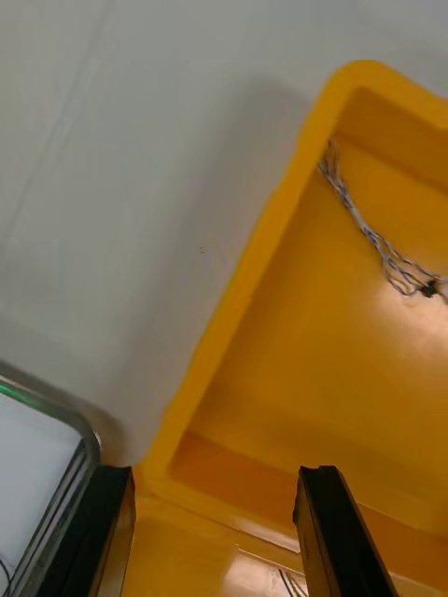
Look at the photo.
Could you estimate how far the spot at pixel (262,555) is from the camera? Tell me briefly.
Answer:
0.255 m, roughly.
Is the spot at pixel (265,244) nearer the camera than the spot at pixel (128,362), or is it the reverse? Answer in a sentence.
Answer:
The nearer one is the spot at pixel (265,244).
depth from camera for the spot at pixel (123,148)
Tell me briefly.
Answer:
Approximately 0.277 m.
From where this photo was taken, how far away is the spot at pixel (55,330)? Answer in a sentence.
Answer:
It's roughly 0.295 m from the lens.
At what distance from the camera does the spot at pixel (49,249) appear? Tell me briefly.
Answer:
Around 0.286 m.
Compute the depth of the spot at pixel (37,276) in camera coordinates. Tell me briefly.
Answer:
About 0.289 m from the camera.
